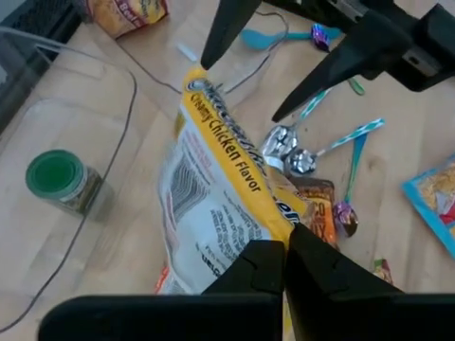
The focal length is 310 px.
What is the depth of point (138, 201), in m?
0.37
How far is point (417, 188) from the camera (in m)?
0.41
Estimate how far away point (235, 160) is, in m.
0.11
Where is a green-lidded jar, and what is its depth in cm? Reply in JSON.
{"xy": [63, 181], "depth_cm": 25.8}
